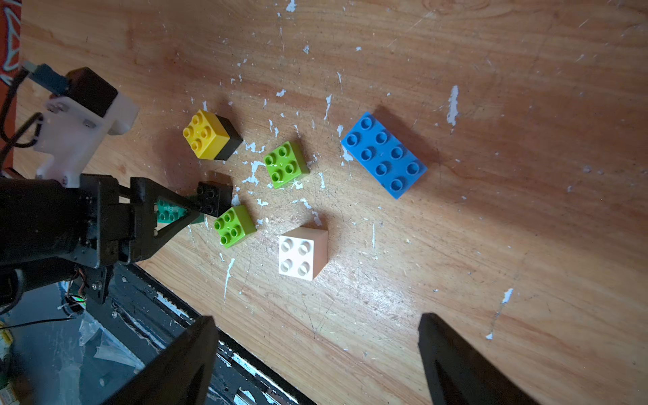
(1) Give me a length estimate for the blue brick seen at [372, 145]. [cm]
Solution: 6.3 centimeters.
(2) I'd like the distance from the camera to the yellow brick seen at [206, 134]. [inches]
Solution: Depth: 8.6 inches.
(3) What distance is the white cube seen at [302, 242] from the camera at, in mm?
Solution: The camera is 190 millimeters from the white cube seen at [302, 242].
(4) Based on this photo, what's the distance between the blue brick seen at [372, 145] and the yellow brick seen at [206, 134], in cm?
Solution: Close to 15.6 centimeters.
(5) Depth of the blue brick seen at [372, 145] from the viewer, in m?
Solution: About 0.181 meters.
